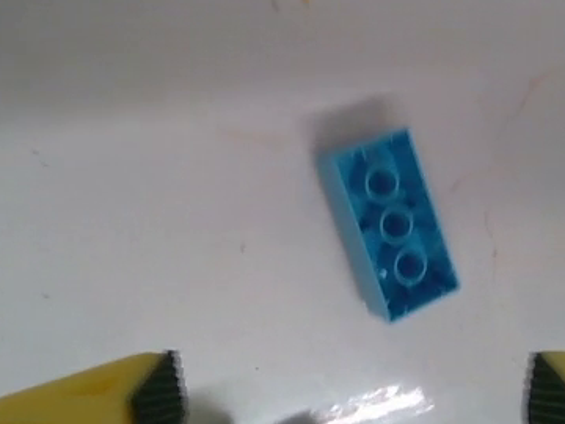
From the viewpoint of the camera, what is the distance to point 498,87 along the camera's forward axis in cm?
25.1

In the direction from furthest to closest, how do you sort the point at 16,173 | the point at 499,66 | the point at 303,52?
the point at 499,66, the point at 303,52, the point at 16,173

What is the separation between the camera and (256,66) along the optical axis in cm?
22.4

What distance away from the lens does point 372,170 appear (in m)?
0.217

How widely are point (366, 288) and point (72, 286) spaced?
102 millimetres

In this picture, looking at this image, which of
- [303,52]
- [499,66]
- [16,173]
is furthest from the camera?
[499,66]

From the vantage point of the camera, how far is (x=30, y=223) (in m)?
0.209

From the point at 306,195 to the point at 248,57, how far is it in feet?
0.181

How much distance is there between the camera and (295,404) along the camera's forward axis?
0.237m

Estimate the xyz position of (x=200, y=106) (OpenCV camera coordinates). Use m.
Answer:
(-0.029, -0.038, 0.220)

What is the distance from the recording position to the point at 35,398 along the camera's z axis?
3.21 inches

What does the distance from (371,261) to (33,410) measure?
15.9 centimetres

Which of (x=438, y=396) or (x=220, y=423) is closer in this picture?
(x=220, y=423)

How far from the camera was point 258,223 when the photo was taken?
0.229 m

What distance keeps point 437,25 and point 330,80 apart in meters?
0.053

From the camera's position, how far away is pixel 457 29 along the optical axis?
0.801ft

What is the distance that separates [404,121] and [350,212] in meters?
0.051

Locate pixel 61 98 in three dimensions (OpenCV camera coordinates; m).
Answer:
(-0.072, -0.038, 0.208)

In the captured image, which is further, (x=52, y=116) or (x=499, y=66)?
(x=499, y=66)

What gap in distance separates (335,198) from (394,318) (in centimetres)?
4.8

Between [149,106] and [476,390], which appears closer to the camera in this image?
[149,106]

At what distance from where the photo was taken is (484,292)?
0.838ft

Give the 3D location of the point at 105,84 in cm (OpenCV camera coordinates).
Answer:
(-5.9, -4.3, 21.1)
